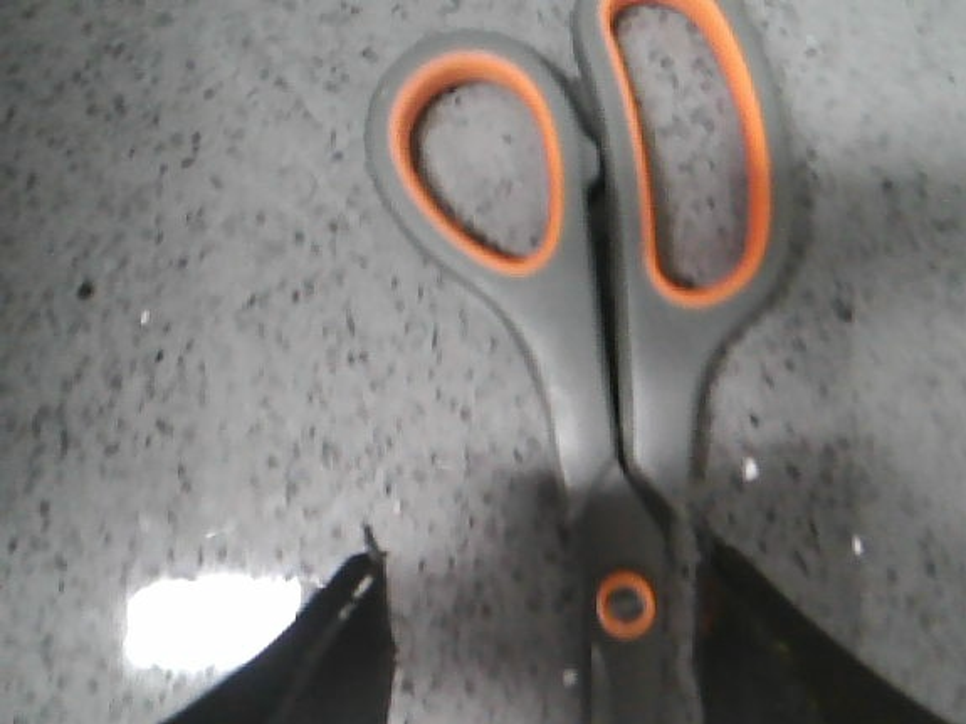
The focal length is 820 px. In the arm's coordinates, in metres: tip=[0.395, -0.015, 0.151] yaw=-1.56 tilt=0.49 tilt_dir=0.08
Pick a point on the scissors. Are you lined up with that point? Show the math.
Scissors: at (622, 370)
Going straight down, the gripper lands at: (555, 578)
Error right in the picture ≈ 0.014 m
Error up in the picture ≈ 0.039 m
Picture right, in the arm's axes = (cos(yaw), sin(yaw)) = (cos(-1.56), sin(-1.56)) = (0.011, -1.000)
Picture up, in the arm's axes = (-sin(yaw), cos(yaw)) = (1.000, 0.011)
Move = error right × picture right + error up × picture up = 0.014 × (0.011, -1.000) + 0.039 × (1.000, 0.011) = (0.039, -0.014) m
Target = tip + move = (0.395, -0.015) + (0.039, -0.014) = (0.434, -0.029) m
Length of the move = √(0.039² + (-0.014)²) = 0.041 m
Lined up (within 0.02 m)? 0.041 ≥ 0.02, so no
